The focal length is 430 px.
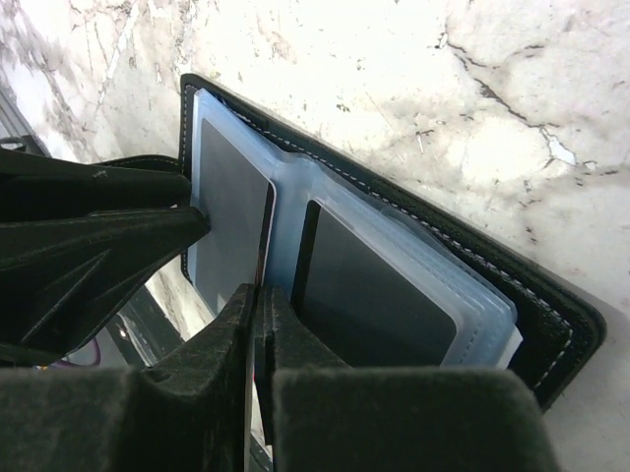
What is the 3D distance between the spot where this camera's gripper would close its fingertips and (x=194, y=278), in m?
0.06

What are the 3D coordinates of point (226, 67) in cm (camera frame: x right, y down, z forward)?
(-3.1, -6.0, 14.9)

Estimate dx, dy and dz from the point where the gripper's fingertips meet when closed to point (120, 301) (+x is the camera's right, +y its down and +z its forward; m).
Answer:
(-0.059, 0.007, 0.017)

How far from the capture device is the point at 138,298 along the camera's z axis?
30.7 cm

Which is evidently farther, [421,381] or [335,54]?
[335,54]

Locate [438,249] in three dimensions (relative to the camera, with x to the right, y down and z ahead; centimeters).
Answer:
(2.8, 0.3, 10.1)

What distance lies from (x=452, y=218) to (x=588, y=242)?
26mm

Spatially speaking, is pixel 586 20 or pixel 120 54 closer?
pixel 586 20

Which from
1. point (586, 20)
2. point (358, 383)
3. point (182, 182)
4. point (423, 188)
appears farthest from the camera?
point (182, 182)

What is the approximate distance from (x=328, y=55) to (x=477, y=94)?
43mm

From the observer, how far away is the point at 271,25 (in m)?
0.13

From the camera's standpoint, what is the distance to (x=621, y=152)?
0.07 meters

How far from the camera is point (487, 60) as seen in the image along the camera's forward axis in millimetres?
85

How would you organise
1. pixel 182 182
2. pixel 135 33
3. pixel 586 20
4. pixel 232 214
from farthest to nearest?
1. pixel 135 33
2. pixel 182 182
3. pixel 232 214
4. pixel 586 20

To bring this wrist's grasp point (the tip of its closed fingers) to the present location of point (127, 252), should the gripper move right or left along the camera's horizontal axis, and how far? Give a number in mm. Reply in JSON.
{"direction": "left", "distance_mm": 51}

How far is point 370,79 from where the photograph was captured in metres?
0.11

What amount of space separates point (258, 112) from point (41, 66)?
0.31m

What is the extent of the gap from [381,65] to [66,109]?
30.6cm

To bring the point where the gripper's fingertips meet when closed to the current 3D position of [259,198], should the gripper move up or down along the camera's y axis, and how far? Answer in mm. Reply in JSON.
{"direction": "up", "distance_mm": 32}

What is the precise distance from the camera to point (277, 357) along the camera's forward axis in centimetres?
8.2

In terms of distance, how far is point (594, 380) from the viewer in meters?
0.09

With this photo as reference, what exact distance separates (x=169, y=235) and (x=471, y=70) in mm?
116

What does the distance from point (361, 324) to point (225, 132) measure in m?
0.08

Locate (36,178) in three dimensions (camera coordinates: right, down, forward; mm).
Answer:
(-98, -20, 142)

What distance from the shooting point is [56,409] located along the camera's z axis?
30 mm

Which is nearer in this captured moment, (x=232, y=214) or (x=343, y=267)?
(x=343, y=267)

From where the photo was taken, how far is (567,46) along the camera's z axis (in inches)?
2.98
